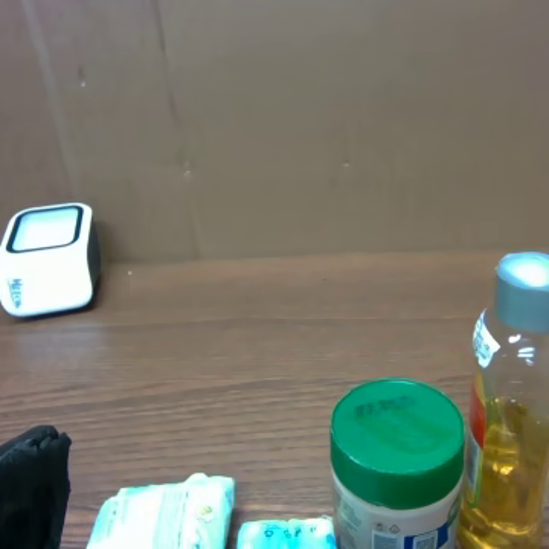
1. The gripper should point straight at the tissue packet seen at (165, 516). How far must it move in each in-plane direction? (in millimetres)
84 mm left / 152 mm down
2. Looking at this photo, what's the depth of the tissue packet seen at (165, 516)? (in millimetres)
257 mm
